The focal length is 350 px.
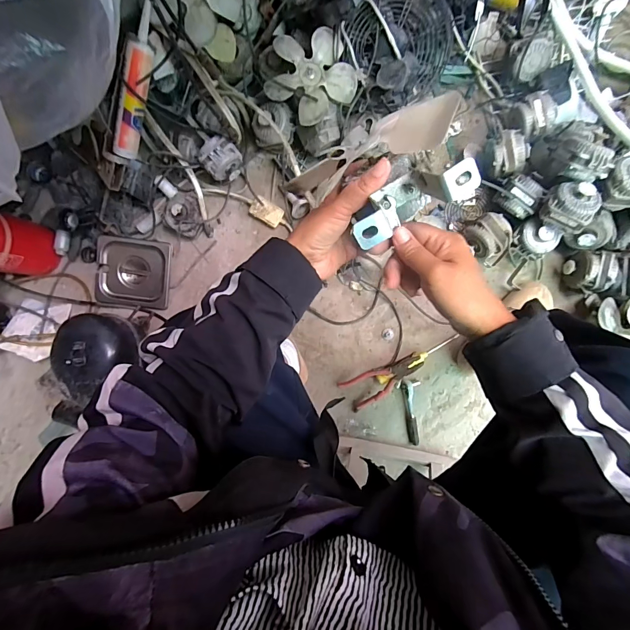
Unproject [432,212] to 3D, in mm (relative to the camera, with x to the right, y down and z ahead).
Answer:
(262, -229, 787)

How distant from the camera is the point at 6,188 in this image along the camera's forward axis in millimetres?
427

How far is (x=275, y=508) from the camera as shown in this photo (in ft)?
0.733

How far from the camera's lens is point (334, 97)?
28.45 inches

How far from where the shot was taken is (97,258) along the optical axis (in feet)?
2.721

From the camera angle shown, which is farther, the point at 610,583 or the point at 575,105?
the point at 575,105

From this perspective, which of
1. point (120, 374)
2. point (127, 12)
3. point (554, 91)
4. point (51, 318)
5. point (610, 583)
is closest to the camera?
point (610, 583)

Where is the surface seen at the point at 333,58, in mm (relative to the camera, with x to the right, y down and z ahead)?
(37, -516, 710)

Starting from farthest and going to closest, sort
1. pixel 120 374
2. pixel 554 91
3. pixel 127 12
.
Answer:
pixel 554 91
pixel 127 12
pixel 120 374

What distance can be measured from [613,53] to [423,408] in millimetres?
863

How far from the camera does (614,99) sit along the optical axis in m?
0.748

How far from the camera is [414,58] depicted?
27.61 inches

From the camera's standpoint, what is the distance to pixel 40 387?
2.821 ft

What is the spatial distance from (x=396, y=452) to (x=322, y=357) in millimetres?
266

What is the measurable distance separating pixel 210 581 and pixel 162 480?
10.2cm

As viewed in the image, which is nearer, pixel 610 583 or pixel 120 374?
pixel 610 583

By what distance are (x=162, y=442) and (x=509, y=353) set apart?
0.944 feet

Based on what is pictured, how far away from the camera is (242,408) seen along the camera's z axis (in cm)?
34.4

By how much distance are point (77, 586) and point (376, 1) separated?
0.942 m

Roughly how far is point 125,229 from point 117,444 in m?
0.743

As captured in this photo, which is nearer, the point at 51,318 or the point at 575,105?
the point at 575,105

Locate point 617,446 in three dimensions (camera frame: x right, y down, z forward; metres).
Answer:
(0.234, 0.102, 0.272)

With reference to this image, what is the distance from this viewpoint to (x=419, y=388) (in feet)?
2.668
